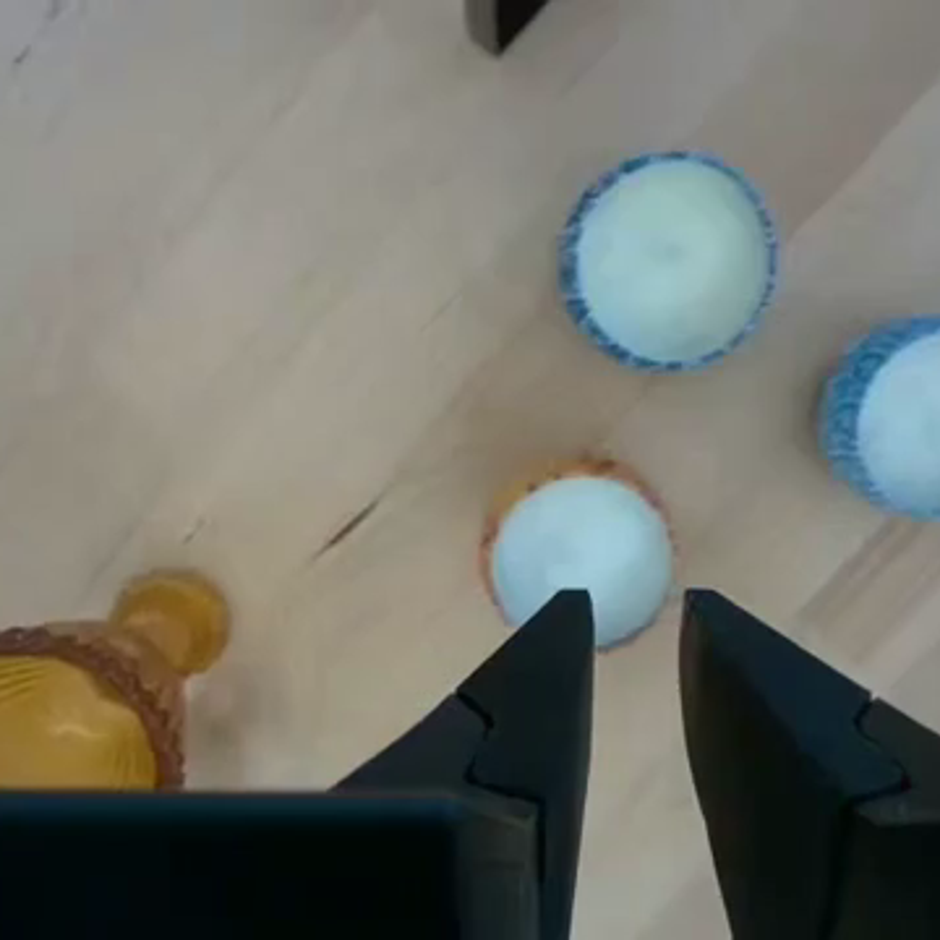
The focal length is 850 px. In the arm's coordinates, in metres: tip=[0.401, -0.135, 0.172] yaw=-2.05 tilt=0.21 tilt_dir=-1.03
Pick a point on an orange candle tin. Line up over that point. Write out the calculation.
Orange candle tin: pixel (580, 547)
Where the gripper would land: (528, 447)
Error right in the image: about 0.012 m
Error up in the image: about -0.025 m
Image right, in the arm's axes = (cos(yaw), sin(yaw)) = (cos(-2.05), sin(-2.05)) = (-0.461, -0.887)
Image up, in the arm's axes = (-sin(yaw), cos(yaw)) = (0.887, -0.461)
Move = error right * image right + error up * image up = 0.012 * (-0.461, -0.887) + (-0.025) * (0.887, -0.461) = (-0.028, 0.001) m
New position = tip + move = (0.401, -0.135) + (-0.028, 0.001) = (0.373, -0.134) m
Length of the move = sqrt((-0.028)^2 + 0.001^2) = 0.028 m
Lined up before moving (within 0.02 m)? 0.028 >= 0.02, so no
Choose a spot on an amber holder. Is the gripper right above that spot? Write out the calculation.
Amber holder: pixel (40, 706)
Where the gripper would land: (528, 447)
Error right in the image: about -0.122 m
Error up in the image: about -0.048 m
Image right, in the arm's axes = (cos(yaw), sin(yaw)) = (cos(-2.05), sin(-2.05)) = (-0.461, -0.887)
Image up, in the arm's axes = (-sin(yaw), cos(yaw)) = (0.887, -0.461)
Move = error right * image right + error up * image up = -0.122 * (-0.461, -0.887) + (-0.048) * (0.887, -0.461) = (0.014, 0.130) m
New position = tip + move = (0.401, -0.135) + (0.014, 0.130) = (0.415, -0.005) m
Length of the move = sqrt(0.014^2 + 0.130^2) = 0.131 m
Lined up (within 0.02 m)? 0.131 >= 0.02, so no
